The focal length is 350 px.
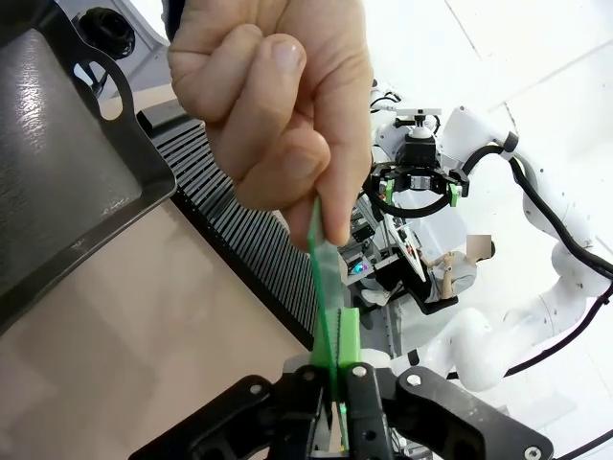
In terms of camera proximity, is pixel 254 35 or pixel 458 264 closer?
pixel 254 35

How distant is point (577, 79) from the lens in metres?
3.039

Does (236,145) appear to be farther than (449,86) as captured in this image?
No

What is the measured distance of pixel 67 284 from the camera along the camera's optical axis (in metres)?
0.250

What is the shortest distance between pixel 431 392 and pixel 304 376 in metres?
0.041

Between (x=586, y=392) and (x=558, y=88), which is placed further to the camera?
(x=558, y=88)

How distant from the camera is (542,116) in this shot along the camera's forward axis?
135.49 inches

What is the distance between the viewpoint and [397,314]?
410.5 cm

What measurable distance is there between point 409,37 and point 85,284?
3.870 m

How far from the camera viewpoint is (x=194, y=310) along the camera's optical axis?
1.234 ft

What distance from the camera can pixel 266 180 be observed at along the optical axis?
0.444 ft

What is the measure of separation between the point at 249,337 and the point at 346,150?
35.2cm

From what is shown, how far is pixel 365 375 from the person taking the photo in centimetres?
10.3

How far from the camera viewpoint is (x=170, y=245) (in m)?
0.394

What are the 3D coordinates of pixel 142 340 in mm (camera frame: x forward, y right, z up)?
(294, -155, -100)

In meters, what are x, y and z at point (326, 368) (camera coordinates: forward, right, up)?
(0.113, 0.007, -0.045)

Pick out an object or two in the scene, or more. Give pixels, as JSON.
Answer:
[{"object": "PCB", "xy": [323, 259]}]

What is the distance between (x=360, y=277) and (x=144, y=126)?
8.429 ft
